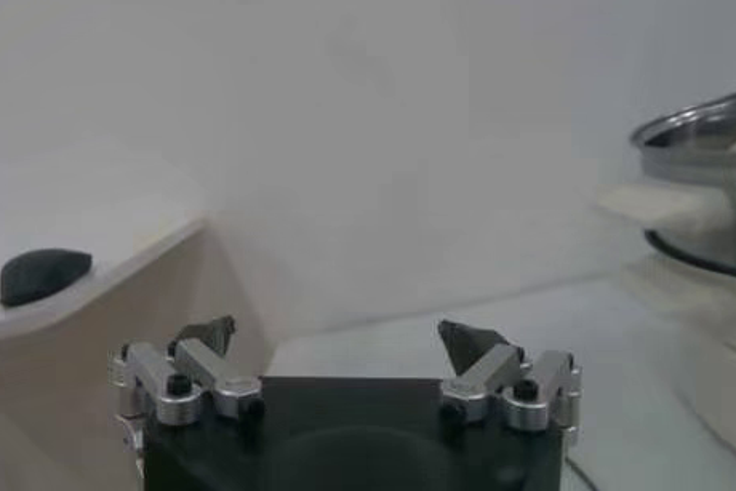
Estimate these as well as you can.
Please estimate the real-world length of the black mouse, taking its longest visible dimension. I need it in mm.
89
